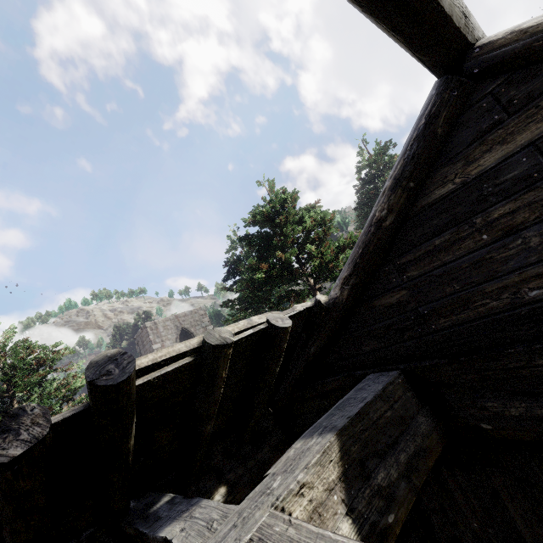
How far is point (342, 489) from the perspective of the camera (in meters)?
1.91

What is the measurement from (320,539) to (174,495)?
2.04 metres

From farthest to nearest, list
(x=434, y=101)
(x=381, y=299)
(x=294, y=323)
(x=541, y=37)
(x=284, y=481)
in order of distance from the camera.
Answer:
(x=294, y=323), (x=381, y=299), (x=434, y=101), (x=541, y=37), (x=284, y=481)

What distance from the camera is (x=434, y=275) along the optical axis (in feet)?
9.38

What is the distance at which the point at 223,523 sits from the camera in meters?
1.68

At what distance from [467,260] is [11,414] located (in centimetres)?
364

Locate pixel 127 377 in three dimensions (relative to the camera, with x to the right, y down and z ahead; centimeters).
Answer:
(-86, 64, 163)

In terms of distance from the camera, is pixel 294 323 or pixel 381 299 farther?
pixel 294 323

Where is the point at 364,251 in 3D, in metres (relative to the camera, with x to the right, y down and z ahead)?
(1.10, -0.24, 3.20)

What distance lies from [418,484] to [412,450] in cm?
24

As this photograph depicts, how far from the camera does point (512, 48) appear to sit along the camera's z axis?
2.21 m

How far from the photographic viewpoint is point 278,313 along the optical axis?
10.9ft

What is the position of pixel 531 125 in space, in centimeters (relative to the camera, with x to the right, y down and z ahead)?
(215, -120, 225)

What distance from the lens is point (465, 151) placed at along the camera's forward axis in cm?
258

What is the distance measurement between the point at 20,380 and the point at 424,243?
45.3ft

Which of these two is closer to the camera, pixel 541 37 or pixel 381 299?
pixel 541 37

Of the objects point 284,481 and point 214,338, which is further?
point 214,338

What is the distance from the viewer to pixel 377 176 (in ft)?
58.5

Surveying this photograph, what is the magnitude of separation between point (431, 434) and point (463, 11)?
369 centimetres

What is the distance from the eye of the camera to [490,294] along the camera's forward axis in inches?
99.7

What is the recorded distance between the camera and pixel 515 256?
2385 millimetres

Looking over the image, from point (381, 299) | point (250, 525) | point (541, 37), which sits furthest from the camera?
point (381, 299)

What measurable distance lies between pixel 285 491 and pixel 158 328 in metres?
25.3
